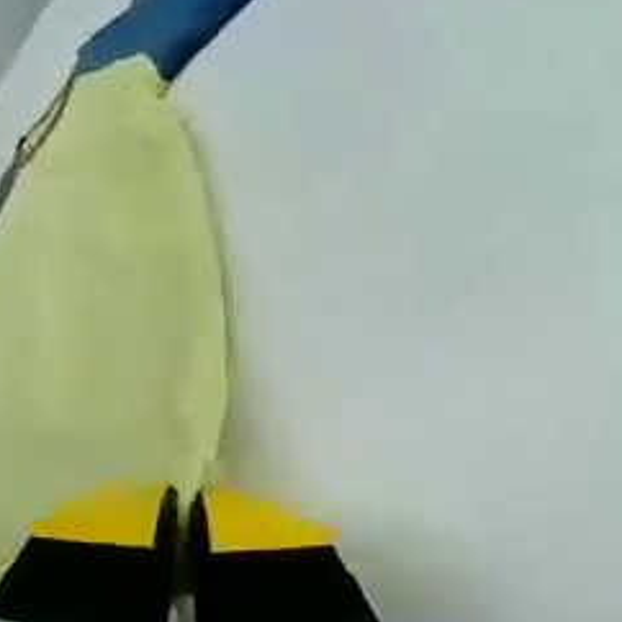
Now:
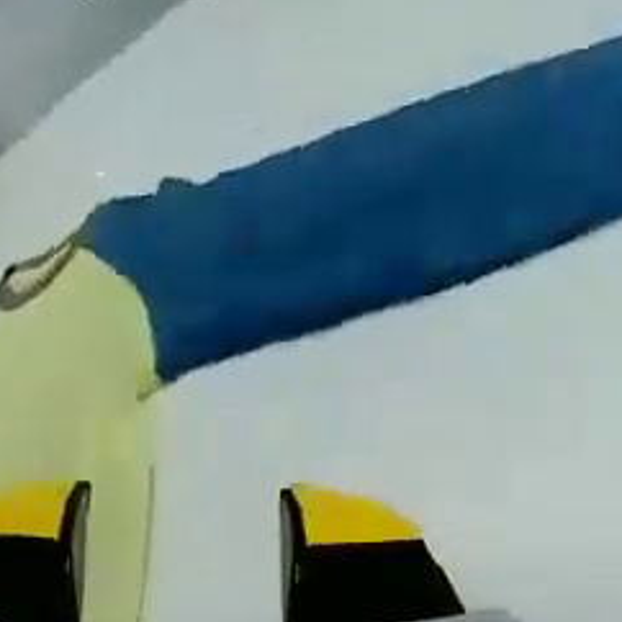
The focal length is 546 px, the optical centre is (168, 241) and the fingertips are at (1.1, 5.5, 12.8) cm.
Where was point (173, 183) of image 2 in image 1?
out of view
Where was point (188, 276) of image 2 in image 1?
[171, 18]
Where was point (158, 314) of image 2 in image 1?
[154, 51]
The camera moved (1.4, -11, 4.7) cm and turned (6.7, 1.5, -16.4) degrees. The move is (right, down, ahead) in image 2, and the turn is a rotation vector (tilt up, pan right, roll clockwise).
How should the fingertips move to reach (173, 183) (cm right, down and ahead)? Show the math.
Match in image 1: out of view, so can't triangulate
Estimated depth ≈ 38.0 cm
Right of the camera = (x − centre x) × depth / focal length = (173 − 168) × 38.0 / 546 = 0.3 cm
Down from the camera = (y − centre y) × depth / focal length = (183 − 241) × 38.0 / 546 = -4.0 cm
Offset = (right, down, depth) − fingertips = (0.3, -4.0, 38.0) − (1.1, 5.5, 12.8) = (-0.8, -9.5, 25.2) cm
Between the fingers? no
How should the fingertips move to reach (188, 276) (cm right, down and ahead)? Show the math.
Match in image 1: (171, 18)
Lens distortion: too large to triangulate
Estimated depth ≈ 28.1 cm
Right of the camera = (x − centre x) × depth / focal length = (188 − 168) × 28.1 / 546 = 1.0 cm
Down from the camera = (y − centre y) × depth / focal length = (276 − 241) × 28.1 / 546 = 1.8 cm
Offset = (right, down, depth) − fingertips = (1.0, 1.8, 28.1) − (1.1, 5.5, 12.8) = (-0.1, -3.7, 15.3) cm
Between the fingers? no
